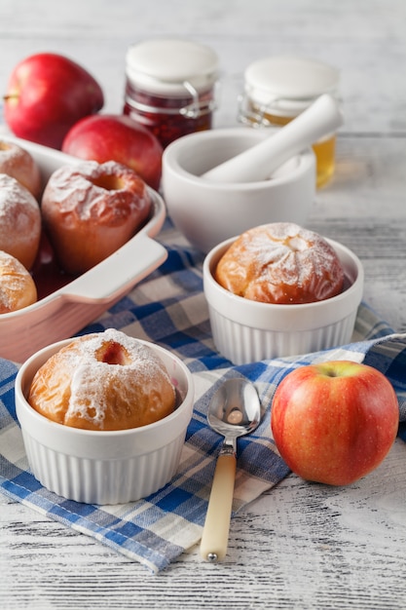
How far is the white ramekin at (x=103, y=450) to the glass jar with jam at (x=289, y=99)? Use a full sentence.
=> The distance of the white ramekin at (x=103, y=450) from the glass jar with jam at (x=289, y=99) is about 17.4 inches.
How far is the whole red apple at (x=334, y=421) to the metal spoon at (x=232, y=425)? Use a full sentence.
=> The distance of the whole red apple at (x=334, y=421) from the metal spoon at (x=232, y=425) is about 3.2 inches.
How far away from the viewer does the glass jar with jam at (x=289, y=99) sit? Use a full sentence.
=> The camera sees the glass jar with jam at (x=289, y=99) at a depth of 41.5 inches.
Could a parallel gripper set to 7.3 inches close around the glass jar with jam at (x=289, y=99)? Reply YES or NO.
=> YES
